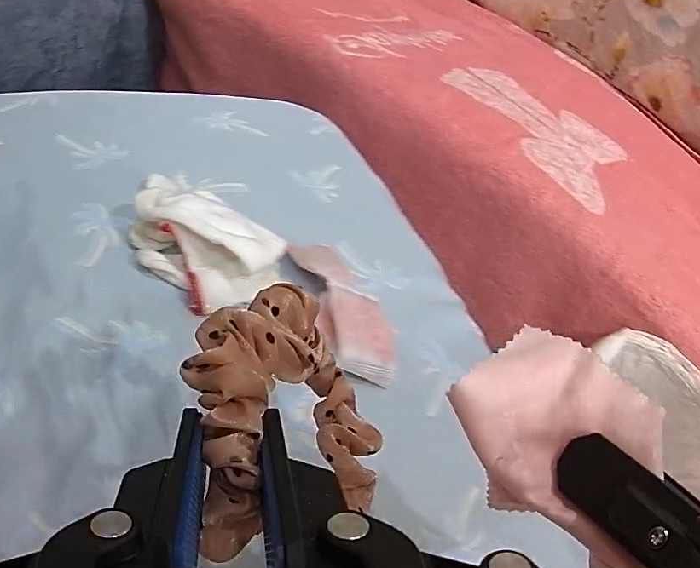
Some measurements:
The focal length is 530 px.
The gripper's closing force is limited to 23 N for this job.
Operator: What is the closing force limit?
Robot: 23 N
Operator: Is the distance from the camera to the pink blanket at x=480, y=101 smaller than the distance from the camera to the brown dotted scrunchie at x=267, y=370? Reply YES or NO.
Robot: NO
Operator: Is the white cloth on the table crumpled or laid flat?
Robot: The white cloth is crumpled.
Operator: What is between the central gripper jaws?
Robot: a brown spotted scrunchie
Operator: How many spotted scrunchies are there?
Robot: just one
